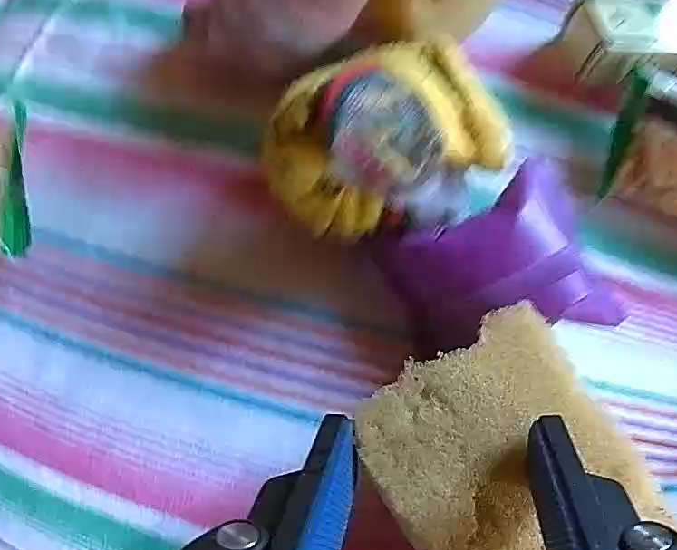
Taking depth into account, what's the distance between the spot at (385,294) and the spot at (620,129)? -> 4.5 in
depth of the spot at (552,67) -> 8.5 in
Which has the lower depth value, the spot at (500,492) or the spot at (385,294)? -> the spot at (500,492)
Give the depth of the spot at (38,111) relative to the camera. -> 8.0 in
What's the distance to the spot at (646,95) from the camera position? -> 7.2 in
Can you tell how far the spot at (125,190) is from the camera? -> 7.6 in
